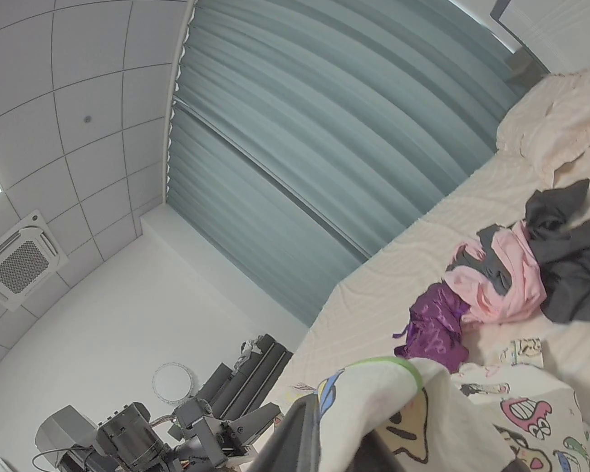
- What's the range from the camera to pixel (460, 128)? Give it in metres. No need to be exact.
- 1.13 m
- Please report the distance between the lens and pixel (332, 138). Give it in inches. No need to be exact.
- 64 in
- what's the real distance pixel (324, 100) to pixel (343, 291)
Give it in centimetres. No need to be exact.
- 131 cm
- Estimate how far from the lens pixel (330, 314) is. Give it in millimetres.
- 1418 mm
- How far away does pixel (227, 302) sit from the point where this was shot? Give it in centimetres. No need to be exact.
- 291 cm
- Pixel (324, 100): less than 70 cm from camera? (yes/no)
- no
